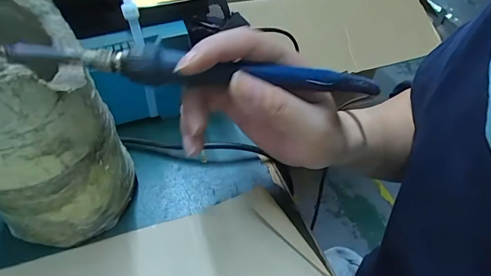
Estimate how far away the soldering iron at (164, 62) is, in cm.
20.1
